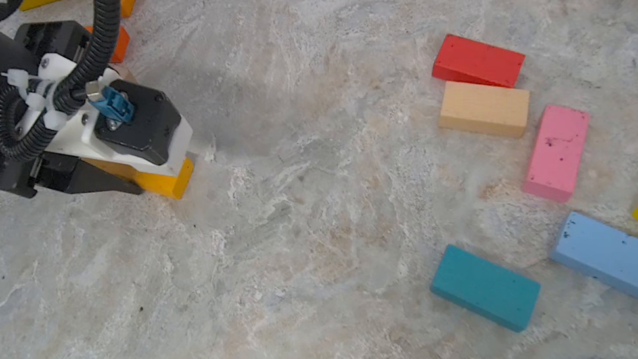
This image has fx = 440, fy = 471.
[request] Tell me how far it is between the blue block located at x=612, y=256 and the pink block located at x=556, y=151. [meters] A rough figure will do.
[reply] 0.07
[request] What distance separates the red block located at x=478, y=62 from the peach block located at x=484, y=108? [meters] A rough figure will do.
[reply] 0.04
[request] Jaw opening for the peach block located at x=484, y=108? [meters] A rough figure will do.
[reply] 0.03
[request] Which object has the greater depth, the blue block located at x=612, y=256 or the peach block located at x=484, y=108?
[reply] peach block
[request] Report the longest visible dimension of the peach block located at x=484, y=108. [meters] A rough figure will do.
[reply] 0.06
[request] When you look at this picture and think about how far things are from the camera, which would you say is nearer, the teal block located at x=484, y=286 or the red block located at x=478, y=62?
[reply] teal block
